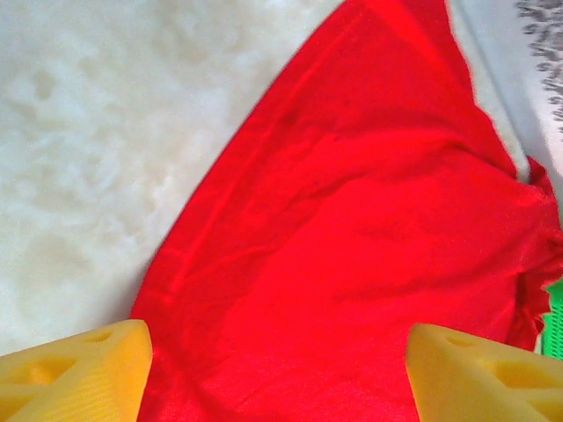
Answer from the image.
From the camera, how far is pixel x=283, y=109? Tell me briefly.
=> Somewhere near 25.2 cm.
How far off is pixel x=178, y=99 from whoever took this picture? Answer in a sentence.
=> It's about 20.7 cm away.
Pixel x=87, y=217 — depth? Answer in a sentence.
=> It's 18.0 cm away.
How far back from the lens is pixel x=413, y=224? Answer in a sentence.
=> I'd say 34.6 cm.
What's the distance to pixel x=471, y=40 from the camera position? Tell me briefly.
=> Approximately 42.1 cm.
please estimate depth for pixel x=487, y=359
Tell me briefly.
=> Close to 7.1 cm.
